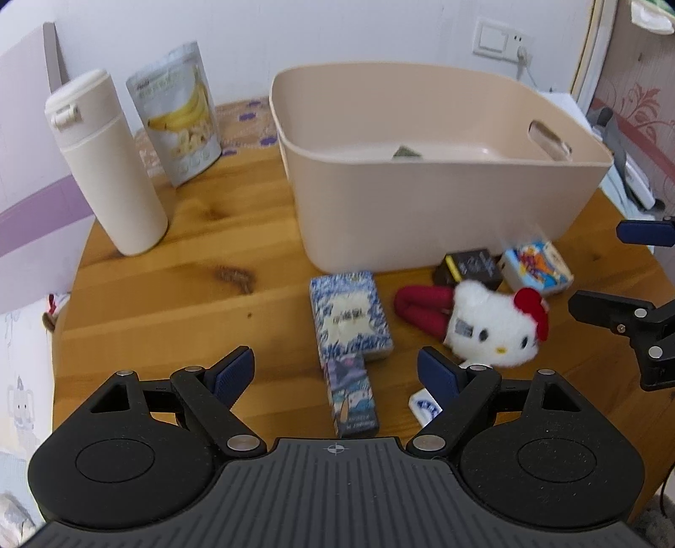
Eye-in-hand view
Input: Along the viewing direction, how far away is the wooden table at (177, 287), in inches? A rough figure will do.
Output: 10
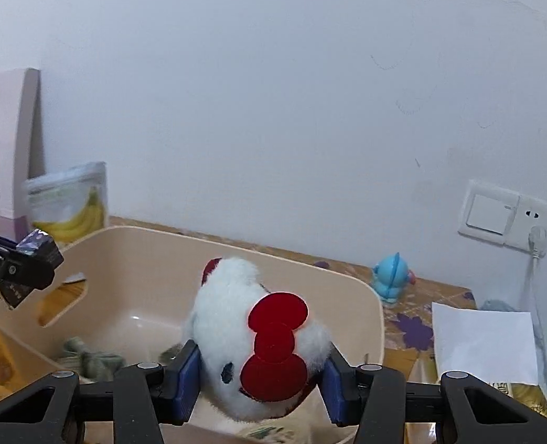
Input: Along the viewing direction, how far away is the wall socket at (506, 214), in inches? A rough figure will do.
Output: 21
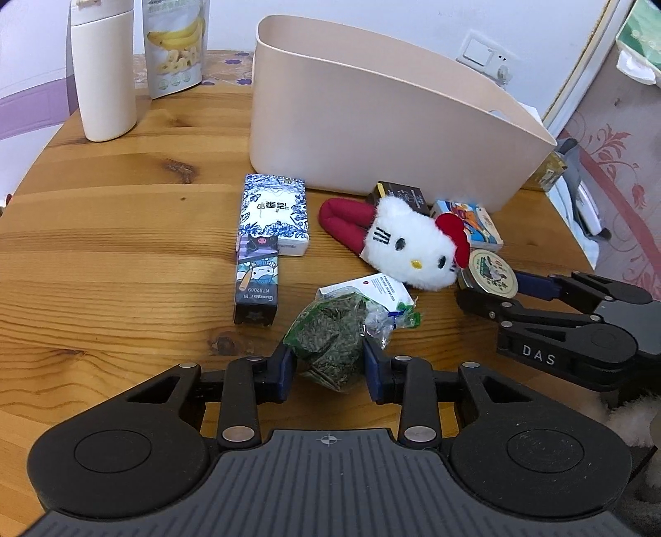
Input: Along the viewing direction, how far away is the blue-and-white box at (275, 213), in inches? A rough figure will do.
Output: 8
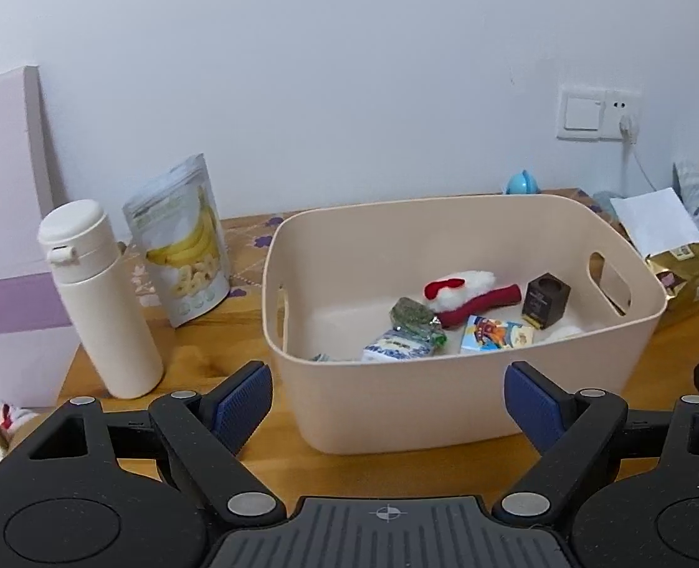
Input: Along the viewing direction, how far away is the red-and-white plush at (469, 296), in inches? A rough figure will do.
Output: 17
